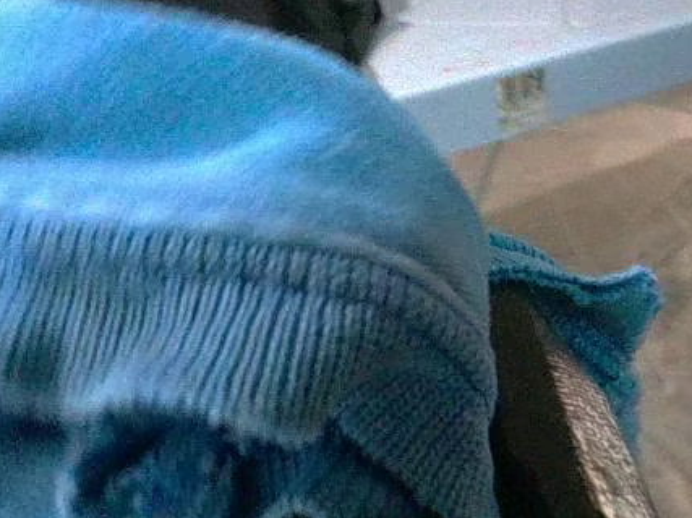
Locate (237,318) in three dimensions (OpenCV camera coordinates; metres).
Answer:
(-0.009, 0.005, 0.058)

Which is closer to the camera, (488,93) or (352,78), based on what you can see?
(352,78)

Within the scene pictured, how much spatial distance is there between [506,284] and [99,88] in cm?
5.4

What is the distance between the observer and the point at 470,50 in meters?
0.424

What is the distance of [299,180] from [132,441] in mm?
30

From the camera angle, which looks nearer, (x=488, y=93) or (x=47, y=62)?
(x=47, y=62)

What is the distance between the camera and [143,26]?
0.220 ft

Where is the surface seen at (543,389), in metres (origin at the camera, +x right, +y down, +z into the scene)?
(0.021, 0.014, 0.069)

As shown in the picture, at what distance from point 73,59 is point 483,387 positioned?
0.052m

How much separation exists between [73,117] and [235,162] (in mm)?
17

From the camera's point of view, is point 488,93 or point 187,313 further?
point 488,93

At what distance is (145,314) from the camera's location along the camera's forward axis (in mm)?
59

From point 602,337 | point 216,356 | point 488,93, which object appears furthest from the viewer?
point 488,93

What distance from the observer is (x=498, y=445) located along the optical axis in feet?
0.220

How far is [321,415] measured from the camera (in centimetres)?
5.8

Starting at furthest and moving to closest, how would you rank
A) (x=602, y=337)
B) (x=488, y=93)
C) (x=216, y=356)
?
1. (x=488, y=93)
2. (x=602, y=337)
3. (x=216, y=356)

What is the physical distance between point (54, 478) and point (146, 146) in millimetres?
34

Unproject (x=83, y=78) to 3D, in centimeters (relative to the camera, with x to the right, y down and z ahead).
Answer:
(-2.6, -1.8, 6.6)

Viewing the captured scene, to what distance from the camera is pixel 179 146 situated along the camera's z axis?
67 millimetres

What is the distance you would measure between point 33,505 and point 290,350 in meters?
0.032

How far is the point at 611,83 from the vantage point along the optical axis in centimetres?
42.2

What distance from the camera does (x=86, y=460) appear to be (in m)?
0.065

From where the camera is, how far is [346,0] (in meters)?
0.475
